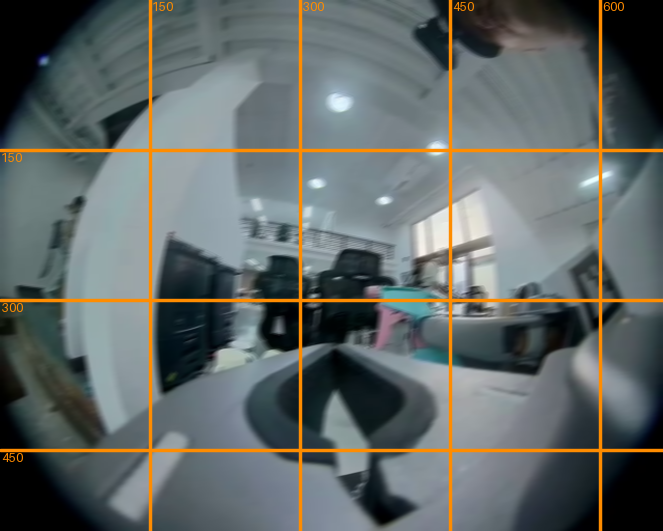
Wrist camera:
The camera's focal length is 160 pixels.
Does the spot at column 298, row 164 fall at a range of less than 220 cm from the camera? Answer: Nope.
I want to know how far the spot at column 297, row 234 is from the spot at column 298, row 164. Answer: Around 272 cm.
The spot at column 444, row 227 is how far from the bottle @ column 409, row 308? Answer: My estimate is 620 cm.
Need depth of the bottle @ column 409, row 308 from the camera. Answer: About 14 cm.
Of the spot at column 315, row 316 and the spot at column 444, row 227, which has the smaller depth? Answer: That would be the spot at column 315, row 316.
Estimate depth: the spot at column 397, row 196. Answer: About 551 cm from the camera.
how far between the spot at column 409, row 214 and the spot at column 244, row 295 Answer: Around 802 cm, point to point.
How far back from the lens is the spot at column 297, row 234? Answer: Maybe 630 cm.
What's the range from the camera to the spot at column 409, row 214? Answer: It's about 591 cm away.
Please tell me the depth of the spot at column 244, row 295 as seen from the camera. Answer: It's roughly 655 cm from the lens.
